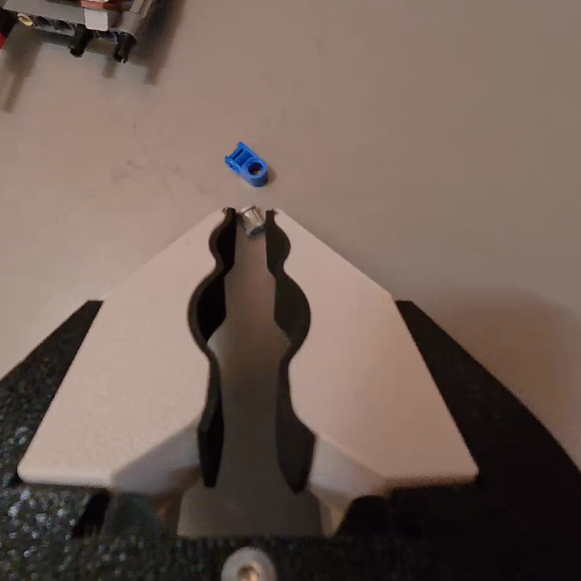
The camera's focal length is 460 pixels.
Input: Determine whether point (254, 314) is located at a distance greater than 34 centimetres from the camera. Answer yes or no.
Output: no
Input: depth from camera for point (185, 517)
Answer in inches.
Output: 5.6 inches
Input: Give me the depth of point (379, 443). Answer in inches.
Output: 2.8 inches
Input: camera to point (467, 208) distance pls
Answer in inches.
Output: 6.1 inches
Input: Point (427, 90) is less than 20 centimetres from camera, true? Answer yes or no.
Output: yes
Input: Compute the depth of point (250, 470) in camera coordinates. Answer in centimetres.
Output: 14.4 centimetres
